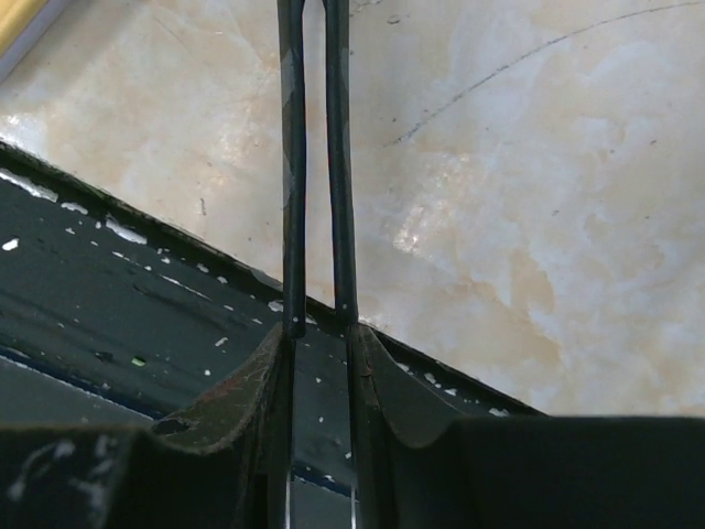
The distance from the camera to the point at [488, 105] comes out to 0.158 meters.
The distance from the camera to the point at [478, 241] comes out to 0.172 meters.
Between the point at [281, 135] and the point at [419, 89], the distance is 0.047 meters.
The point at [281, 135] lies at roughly 0.156 meters from the camera.
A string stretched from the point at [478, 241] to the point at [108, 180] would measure 0.129 meters.
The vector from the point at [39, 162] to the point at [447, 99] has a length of 0.136 meters.
